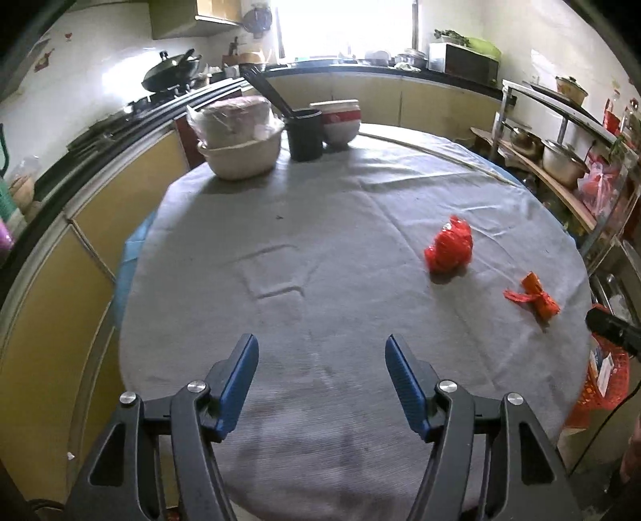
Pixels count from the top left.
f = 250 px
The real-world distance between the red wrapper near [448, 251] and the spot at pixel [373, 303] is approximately 103 millimeters.
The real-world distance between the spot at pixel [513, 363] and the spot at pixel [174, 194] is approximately 627 millimeters.
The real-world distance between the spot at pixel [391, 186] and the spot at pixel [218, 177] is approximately 353 millimeters.
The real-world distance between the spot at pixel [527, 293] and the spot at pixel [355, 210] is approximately 279 millimeters.
